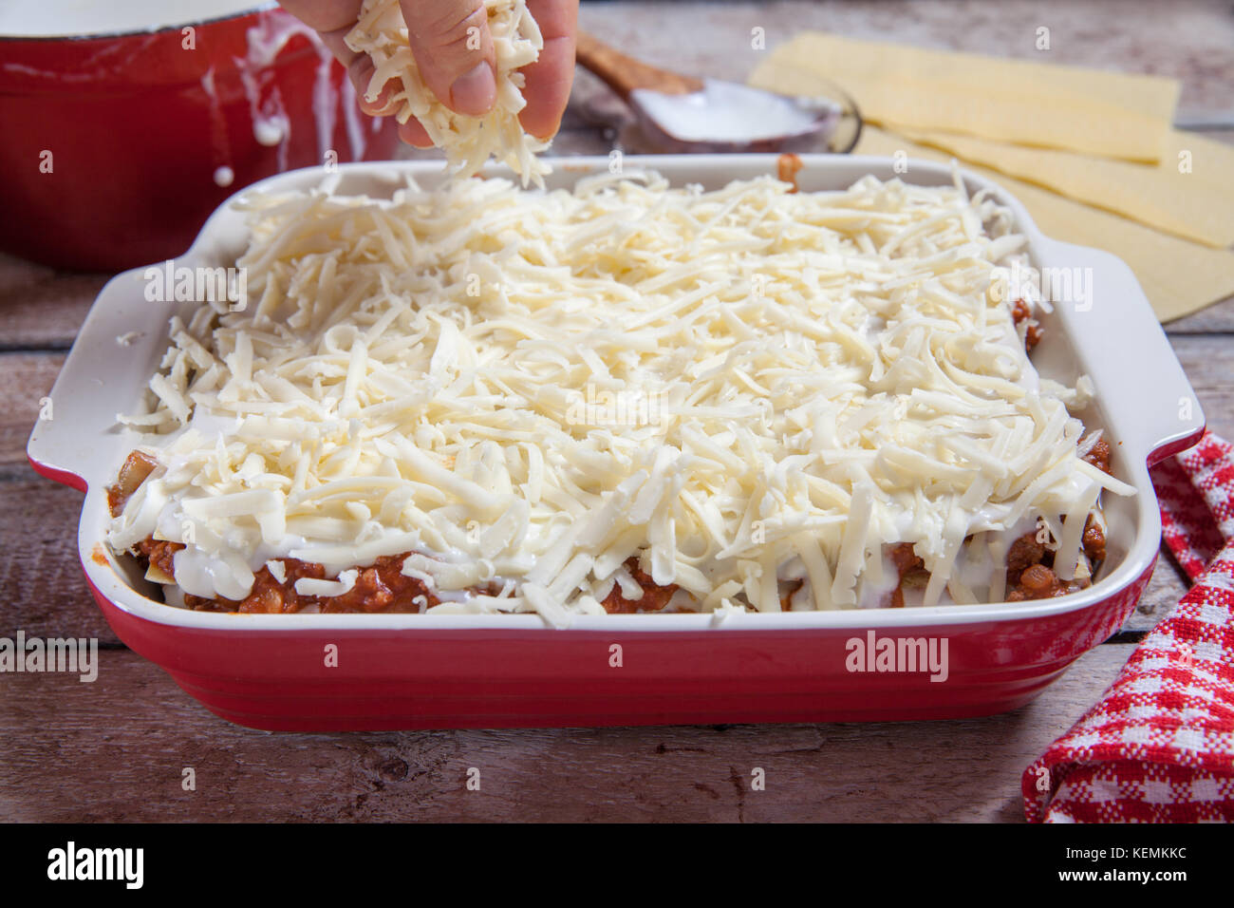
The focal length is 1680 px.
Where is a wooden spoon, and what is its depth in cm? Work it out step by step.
Location: (707, 106)
Opposite edges: (579, 65), (826, 139)
Size in the image = sqrt((826 - 579)^2 + (139 - 65)^2) = 258 px
Actual size ≈ 10.8 cm
Distance = focal length * actual size / size in the image = 1680 * 10.8 / 258 = 70.3 cm
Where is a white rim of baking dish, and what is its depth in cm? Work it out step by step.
Location: (1091, 336)
Opposite edges: (37, 431), (1186, 388)
Size in the image = sqrt((1186 - 37)^2 + (431 - 388)^2) = 1150 px
Actual size ≈ 33.1 cm
Distance = focal length * actual size / size in the image = 1680 * 33.1 / 1150 = 48.4 cm
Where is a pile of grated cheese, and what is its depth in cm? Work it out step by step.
Location: (612, 395)
Opposite edges: (123, 418), (1086, 395)
Size in the image = sqrt((1086 - 123)^2 + (418 - 395)^2) = 963 px
Actual size ≈ 27.4 cm
Distance = focal length * actual size / size in the image = 1680 * 27.4 / 963 = 47.8 cm
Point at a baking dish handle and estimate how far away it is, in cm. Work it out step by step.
Location: (1127, 353)
Opposite edges: (1073, 245), (1176, 452)
Size in the image = sqrt((1176 - 1073)^2 + (452 - 245)^2) = 231 px
Actual size ≈ 6.8 cm
Distance = focal length * actual size / size in the image = 1680 * 6.8 / 231 = 49.5 cm
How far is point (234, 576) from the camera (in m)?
0.436
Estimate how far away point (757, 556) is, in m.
0.439
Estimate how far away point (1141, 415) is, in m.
0.471
